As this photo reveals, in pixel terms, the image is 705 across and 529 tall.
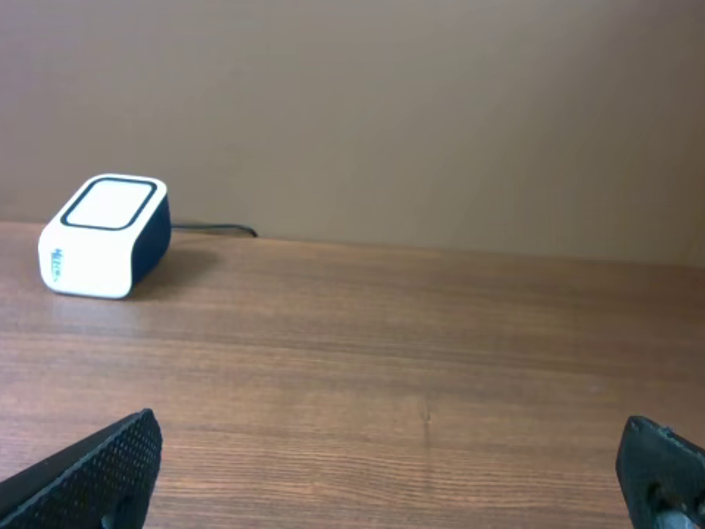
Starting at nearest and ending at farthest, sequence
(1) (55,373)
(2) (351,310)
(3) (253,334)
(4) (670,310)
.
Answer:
1. (1) (55,373)
2. (3) (253,334)
3. (2) (351,310)
4. (4) (670,310)

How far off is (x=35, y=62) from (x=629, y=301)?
732 millimetres

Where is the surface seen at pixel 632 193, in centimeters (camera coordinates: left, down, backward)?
(-36.9, -9.4, -59.7)

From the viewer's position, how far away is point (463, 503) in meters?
0.292

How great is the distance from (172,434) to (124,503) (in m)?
0.269

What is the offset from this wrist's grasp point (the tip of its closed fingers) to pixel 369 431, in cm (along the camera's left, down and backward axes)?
(-0.6, 8.6, -24.9)

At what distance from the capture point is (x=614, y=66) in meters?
0.531

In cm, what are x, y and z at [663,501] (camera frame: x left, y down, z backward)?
(-5.3, 4.0, -7.7)

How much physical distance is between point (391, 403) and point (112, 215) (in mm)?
330

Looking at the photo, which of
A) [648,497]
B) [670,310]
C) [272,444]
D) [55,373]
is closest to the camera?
[648,497]

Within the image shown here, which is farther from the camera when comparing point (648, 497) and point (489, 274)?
point (489, 274)

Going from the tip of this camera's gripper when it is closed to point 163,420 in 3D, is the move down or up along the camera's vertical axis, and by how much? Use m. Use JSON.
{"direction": "down", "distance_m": 0.075}

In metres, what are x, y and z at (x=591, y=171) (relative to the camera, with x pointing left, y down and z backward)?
(-0.307, -0.120, -0.587)

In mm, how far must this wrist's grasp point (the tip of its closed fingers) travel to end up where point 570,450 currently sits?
301

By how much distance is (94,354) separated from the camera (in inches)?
15.94

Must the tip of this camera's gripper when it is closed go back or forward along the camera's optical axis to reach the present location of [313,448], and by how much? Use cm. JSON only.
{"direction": "forward", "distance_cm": 23.2}

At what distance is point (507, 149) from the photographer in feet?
1.897

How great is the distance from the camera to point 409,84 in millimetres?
549

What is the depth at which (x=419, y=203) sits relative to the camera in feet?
2.013

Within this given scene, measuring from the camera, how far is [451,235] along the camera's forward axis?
2.075 feet

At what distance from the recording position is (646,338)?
1.559ft

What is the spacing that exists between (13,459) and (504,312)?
16.79 inches

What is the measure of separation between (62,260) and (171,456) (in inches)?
9.91

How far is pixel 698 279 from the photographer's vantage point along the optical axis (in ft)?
2.003

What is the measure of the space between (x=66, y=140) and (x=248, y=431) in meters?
0.454

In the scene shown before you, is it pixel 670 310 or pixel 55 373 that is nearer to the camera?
pixel 55 373

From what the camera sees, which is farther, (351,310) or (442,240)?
(442,240)
